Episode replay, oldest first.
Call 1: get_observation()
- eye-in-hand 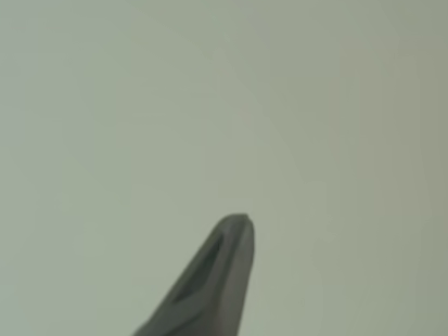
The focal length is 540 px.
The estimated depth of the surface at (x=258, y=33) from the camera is 81 cm.
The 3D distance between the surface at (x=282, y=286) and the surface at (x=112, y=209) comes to 33 cm.
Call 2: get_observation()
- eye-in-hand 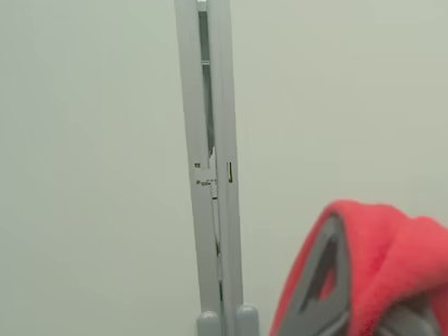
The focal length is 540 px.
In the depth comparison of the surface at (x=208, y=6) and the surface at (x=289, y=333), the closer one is the surface at (x=289, y=333).
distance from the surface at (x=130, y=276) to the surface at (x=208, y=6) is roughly 46 cm
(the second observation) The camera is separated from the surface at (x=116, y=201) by 91 cm.
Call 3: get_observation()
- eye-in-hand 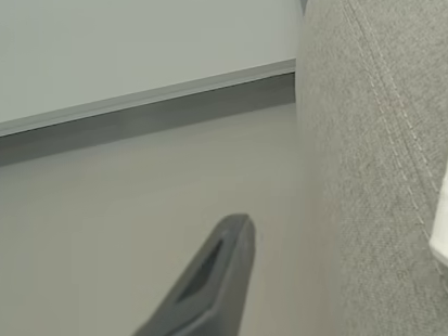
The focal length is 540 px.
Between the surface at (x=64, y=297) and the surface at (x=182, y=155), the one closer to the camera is the surface at (x=64, y=297).
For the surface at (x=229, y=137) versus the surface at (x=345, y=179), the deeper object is the surface at (x=229, y=137).
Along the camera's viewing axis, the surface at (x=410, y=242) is 15 cm out.
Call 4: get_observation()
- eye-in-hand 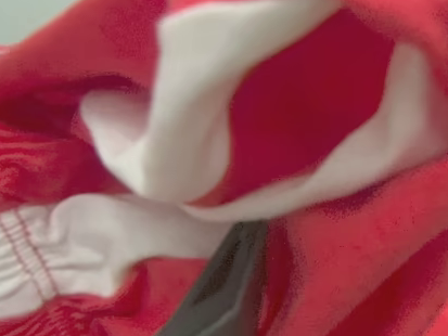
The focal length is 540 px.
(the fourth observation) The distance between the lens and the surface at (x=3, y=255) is 12 cm.
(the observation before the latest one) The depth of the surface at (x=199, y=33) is 73 cm.
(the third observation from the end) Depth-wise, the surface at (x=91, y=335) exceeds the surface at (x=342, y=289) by 87 cm.
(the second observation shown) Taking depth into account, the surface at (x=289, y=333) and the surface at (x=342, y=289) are 1 cm apart.
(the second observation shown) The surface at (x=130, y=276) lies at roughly 94 cm from the camera.
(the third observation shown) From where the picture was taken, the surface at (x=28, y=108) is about 80 cm away.
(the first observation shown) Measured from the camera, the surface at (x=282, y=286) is 98 cm away.
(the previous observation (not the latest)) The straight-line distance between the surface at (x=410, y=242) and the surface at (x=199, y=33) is 62 cm.
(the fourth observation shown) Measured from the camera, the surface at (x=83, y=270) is 12 cm away.
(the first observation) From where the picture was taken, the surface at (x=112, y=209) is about 93 cm away.
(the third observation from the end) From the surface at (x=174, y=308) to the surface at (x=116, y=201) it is 21 cm.
